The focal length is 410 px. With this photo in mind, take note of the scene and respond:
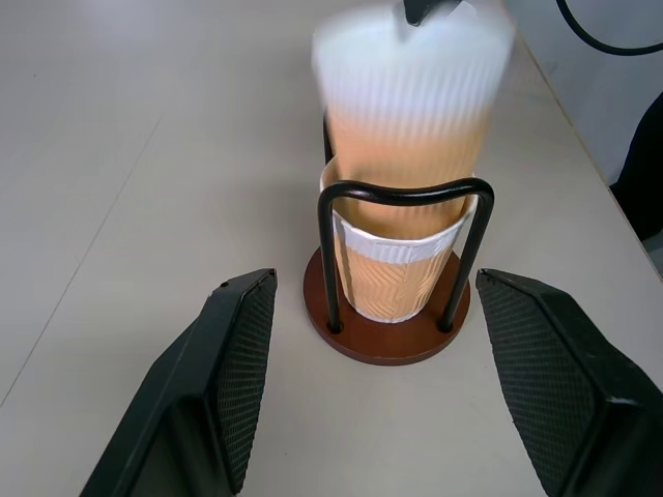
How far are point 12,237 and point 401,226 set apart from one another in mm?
298

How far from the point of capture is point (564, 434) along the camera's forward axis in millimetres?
69

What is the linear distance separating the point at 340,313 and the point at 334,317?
16mm

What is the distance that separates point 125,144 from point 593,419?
15.46 inches

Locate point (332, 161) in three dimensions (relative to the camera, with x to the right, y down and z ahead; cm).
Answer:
(0.0, -4.2, 19.1)

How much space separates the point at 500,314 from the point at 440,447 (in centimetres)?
13.7

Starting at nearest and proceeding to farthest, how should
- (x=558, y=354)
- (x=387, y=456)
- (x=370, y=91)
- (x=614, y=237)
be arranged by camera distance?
1. (x=558, y=354)
2. (x=370, y=91)
3. (x=387, y=456)
4. (x=614, y=237)

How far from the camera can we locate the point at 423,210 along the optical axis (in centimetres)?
15.7

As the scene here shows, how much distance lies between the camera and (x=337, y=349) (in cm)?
23.5

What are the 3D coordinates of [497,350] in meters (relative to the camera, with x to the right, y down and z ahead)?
(0.039, 0.024, 0.097)

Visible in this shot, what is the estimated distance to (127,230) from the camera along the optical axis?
300mm

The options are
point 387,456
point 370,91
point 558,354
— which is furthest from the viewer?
point 387,456

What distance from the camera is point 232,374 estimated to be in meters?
0.070

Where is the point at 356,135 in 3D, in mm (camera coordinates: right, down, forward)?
(10, -44, 154)

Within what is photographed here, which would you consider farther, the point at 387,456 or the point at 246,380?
the point at 387,456

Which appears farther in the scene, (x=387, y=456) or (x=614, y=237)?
(x=614, y=237)

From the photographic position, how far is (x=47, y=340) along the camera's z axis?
252 millimetres

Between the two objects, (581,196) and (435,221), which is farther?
(581,196)

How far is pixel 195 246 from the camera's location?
11.31 inches

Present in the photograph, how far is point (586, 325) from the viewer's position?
0.234ft

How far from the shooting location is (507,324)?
91 millimetres

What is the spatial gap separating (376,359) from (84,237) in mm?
230
